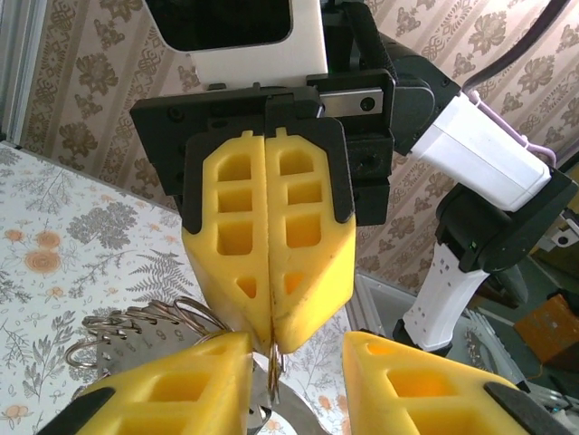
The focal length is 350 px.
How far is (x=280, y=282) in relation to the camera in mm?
92

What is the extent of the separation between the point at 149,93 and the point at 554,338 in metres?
3.592

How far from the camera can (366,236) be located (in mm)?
856

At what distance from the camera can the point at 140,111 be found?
0.127 metres

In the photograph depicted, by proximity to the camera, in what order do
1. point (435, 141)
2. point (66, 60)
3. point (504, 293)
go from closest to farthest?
point (435, 141), point (66, 60), point (504, 293)

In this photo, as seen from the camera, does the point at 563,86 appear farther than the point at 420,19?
Yes

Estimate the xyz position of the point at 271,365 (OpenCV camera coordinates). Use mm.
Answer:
(-6, 39, 94)

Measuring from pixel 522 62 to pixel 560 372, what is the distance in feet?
11.201

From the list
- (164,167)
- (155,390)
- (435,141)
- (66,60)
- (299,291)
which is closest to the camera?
(155,390)

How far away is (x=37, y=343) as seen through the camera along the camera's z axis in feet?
1.269

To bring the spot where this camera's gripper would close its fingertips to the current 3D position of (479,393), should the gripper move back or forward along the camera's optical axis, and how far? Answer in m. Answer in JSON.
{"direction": "back", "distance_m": 0.033}

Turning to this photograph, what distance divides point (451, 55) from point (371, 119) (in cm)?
61.4

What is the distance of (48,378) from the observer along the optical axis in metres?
0.367

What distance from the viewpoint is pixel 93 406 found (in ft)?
0.192

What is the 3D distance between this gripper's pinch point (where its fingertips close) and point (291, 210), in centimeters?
3.7

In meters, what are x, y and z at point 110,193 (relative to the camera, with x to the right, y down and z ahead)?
(-0.328, -0.044, 0.633)

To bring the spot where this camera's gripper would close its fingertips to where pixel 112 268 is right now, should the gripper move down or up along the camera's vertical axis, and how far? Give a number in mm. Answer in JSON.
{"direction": "down", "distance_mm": 40}

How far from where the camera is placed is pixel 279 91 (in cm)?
13.0

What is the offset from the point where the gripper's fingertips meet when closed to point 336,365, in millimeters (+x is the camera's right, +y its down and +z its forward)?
(75, 220, 512)

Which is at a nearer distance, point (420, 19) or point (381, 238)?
point (420, 19)

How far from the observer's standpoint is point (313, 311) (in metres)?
0.095

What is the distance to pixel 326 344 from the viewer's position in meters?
0.631

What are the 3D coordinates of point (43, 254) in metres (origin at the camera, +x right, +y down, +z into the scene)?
(-0.336, 0.049, 0.472)

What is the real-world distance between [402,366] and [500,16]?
2.444 feet

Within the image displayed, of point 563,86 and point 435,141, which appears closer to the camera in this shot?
point 435,141

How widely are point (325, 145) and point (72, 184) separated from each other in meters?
0.623
